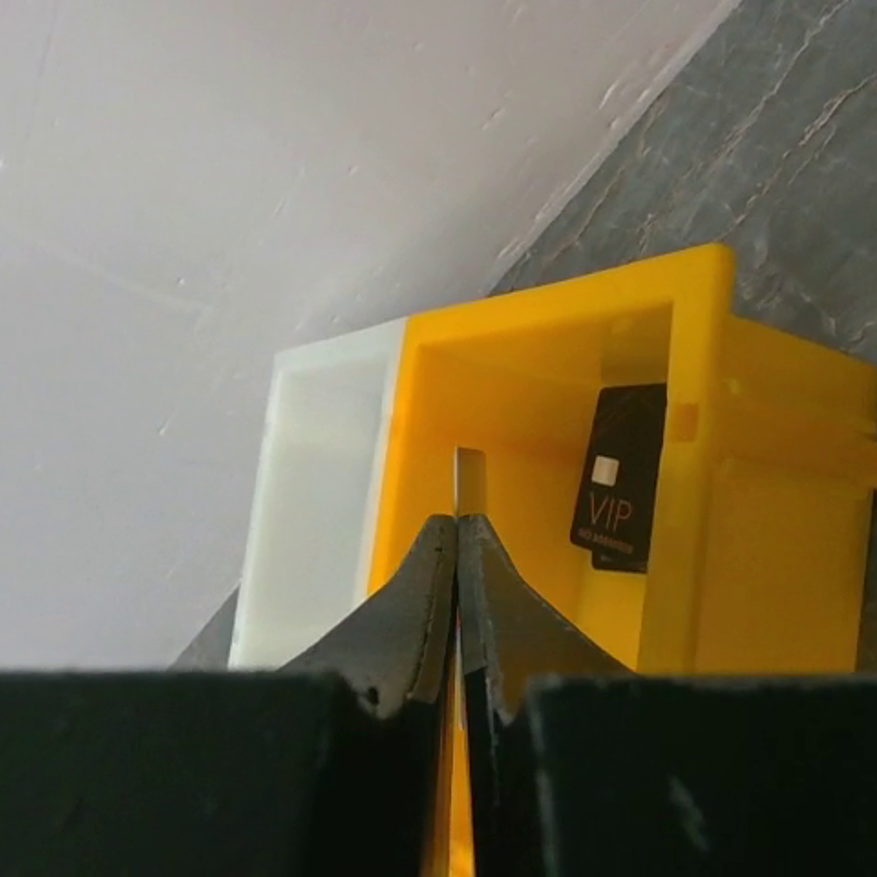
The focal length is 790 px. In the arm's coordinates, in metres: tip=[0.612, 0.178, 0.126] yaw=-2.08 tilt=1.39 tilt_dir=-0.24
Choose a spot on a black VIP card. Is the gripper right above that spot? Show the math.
Black VIP card: pixel (622, 477)
Spot straight below the gripper: (806, 589)
Error right in the image ~ -0.048 m
Error up in the image ~ 0.041 m
Image right, in the arm's axes = (cos(yaw), sin(yaw)) = (cos(-2.08), sin(-2.08)) = (-0.487, -0.873)
Image up, in the arm's axes = (-sin(yaw), cos(yaw)) = (0.873, -0.487)
Move = error right * image right + error up * image up = -0.048 * (-0.487, -0.873) + 0.041 * (0.873, -0.487) = (0.059, 0.022) m
New position = tip + move = (0.612, 0.178) + (0.059, 0.022) = (0.671, 0.200) m
Distance to move = sqrt(0.059**2 + 0.022**2) = 0.063 m
Lined up (within 0.02 m)? 0.063 >= 0.02, so no
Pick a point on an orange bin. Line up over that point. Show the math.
Orange bin: pixel (773, 530)
Spot straight below the gripper: (806, 589)
Error right in the image ~ 0.027 m (measured parallel to the ground, though from here the point appears left of the landing spot)
Error up in the image ~ 0.003 m
Image right, in the arm's axes = (cos(yaw), sin(yaw)) = (cos(-2.08), sin(-2.08)) = (-0.487, -0.873)
Image up, in the arm's axes = (-sin(yaw), cos(yaw)) = (0.873, -0.487)
Move = error right * image right + error up * image up = 0.027 * (-0.487, -0.873) + 0.003 * (0.873, -0.487) = (-0.011, -0.025) m
New position = tip + move = (0.612, 0.178) + (-0.011, -0.025) = (0.601, 0.153) m
Distance to move = sqrt((-0.011)**2 + (-0.025)**2) = 0.027 m
Lined up to begin with (within 0.02 m)? 0.027 >= 0.02, so no
